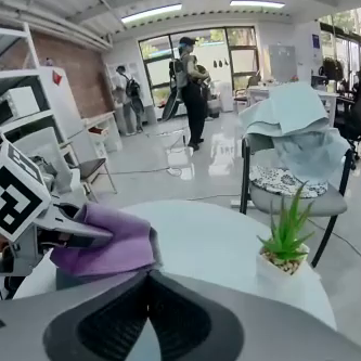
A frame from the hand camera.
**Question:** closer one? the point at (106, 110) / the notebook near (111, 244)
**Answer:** The notebook near (111, 244)

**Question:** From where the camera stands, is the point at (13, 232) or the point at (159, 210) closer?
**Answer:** The point at (13, 232)

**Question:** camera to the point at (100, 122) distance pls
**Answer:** 248 cm

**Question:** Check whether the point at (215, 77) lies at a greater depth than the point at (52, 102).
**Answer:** Yes

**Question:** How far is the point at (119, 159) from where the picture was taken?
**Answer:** 263 cm

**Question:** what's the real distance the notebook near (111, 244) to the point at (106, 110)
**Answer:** 449 cm

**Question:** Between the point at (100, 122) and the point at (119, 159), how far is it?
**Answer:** 73 cm

